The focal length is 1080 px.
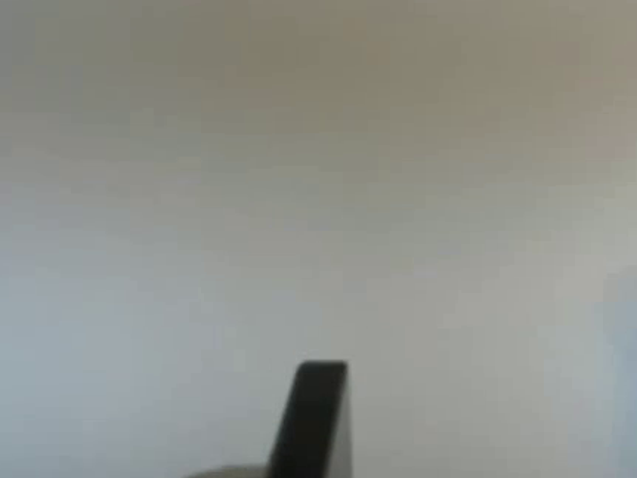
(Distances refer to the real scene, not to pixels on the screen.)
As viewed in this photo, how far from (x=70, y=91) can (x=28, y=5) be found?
3.6 cm

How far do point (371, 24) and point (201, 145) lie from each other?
88 mm

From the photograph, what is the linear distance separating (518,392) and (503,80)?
0.133 m

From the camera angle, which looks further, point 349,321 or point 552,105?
point 349,321

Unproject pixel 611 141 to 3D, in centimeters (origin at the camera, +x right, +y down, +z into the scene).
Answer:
(10.9, -3.6, 39.5)

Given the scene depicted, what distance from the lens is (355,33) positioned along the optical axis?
0.409 m

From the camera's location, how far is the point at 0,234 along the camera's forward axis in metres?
0.492

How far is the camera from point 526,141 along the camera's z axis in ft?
1.329

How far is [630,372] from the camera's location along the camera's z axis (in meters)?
0.428

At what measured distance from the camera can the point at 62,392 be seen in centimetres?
51.6

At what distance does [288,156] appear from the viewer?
0.437 metres

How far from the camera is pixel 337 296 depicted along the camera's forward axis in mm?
454

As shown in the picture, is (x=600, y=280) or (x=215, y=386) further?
(x=215, y=386)

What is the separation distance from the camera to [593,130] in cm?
39.6

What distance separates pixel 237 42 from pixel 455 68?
8.5 centimetres

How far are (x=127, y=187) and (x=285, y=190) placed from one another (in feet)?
0.226

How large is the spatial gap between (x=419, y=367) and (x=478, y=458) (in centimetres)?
5.0

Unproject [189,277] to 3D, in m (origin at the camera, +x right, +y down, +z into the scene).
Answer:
(-0.054, 0.017, 0.472)

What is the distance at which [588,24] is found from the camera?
0.382m

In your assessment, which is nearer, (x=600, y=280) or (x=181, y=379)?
(x=600, y=280)

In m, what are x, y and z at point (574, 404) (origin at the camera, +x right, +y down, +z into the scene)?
(0.107, 0.069, 0.441)
